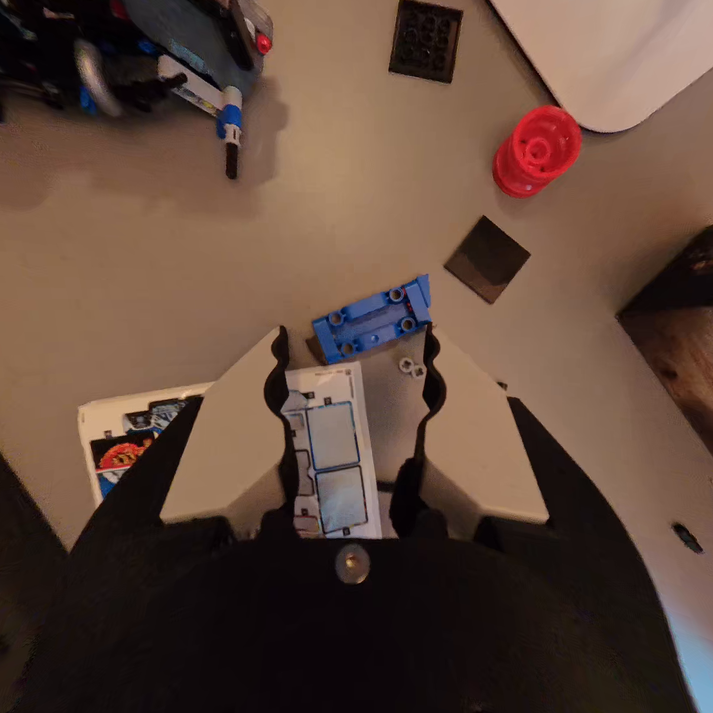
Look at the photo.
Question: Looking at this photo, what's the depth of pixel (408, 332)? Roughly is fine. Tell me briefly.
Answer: The distance from the camera to pixel (408, 332) is 15cm.

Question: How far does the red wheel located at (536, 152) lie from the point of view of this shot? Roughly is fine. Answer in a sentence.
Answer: From where the picture was taken, the red wheel located at (536, 152) is about 14cm away.

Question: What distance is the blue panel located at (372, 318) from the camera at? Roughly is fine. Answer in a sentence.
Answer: Along the camera's viewing axis, the blue panel located at (372, 318) is 15cm out.

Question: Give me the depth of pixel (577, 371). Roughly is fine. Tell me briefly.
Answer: The distance from the camera to pixel (577, 371) is 16cm.

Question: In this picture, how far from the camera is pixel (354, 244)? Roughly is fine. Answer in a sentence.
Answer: By my estimate, pixel (354, 244) is 15cm from the camera.

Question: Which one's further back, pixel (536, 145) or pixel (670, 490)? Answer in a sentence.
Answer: In this photo, of pixel (536, 145) and pixel (670, 490), the more distant one is pixel (670, 490).

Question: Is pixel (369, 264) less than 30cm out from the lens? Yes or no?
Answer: Yes.

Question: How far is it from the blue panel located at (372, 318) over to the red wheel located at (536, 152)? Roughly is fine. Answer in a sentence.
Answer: A string stretched from the blue panel located at (372, 318) to the red wheel located at (536, 152) would measure 11cm.

